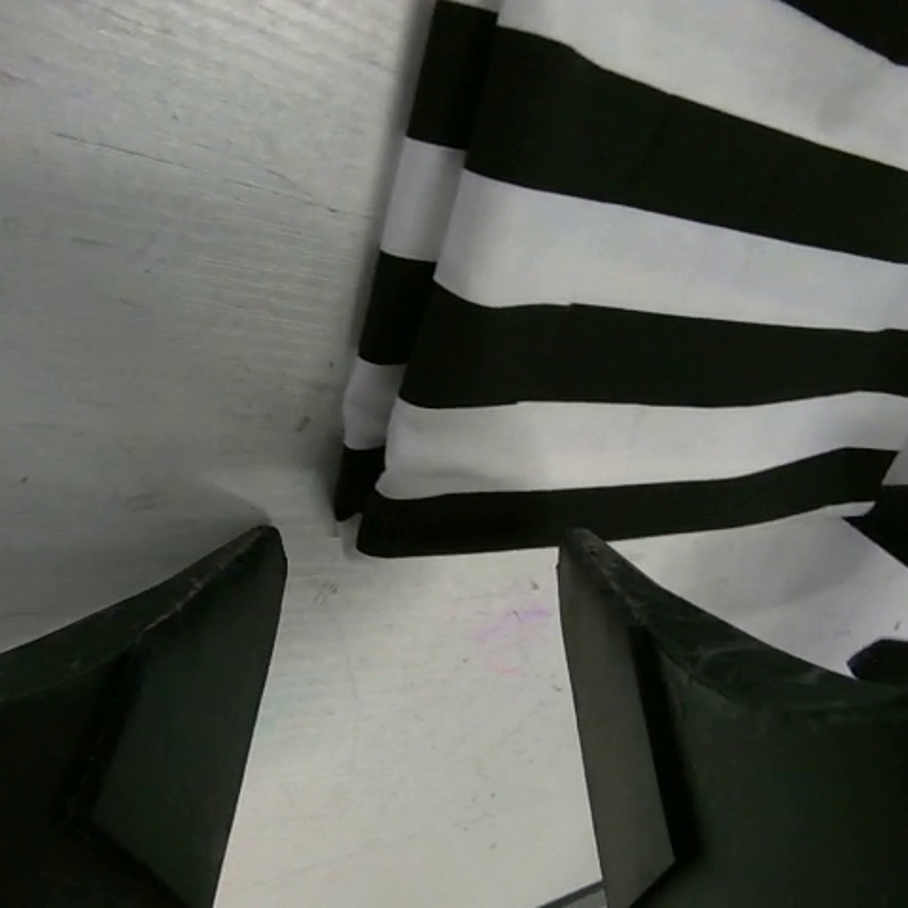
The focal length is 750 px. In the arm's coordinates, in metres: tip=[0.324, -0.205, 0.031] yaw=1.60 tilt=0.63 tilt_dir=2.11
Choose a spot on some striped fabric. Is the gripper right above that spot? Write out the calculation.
Striped fabric: at (697, 246)
Spot straight below the gripper: (392, 520)
Offset right in the picture ≈ 0.073 m
Offset up in the picture ≈ 0.047 m
Picture right, in the arm's axes = (cos(yaw), sin(yaw)) = (cos(1.60), sin(1.60)) = (-0.029, 1.000)
Picture up, in the arm's axes = (-sin(yaw), cos(yaw)) = (-1.000, -0.029)
Move = offset right × picture right + offset up × picture up = 0.073 × (-0.029, 1.000) + 0.047 × (-1.000, -0.029) = (-0.049, 0.072) m
Goal = tip + move = (0.324, -0.205) + (-0.049, 0.072) = (0.275, -0.133) m
Distance to move = √((-0.049)² + 0.072²) = 0.087 m
Lined up (within 0.02 m)? 0.087 ≥ 0.02, so no
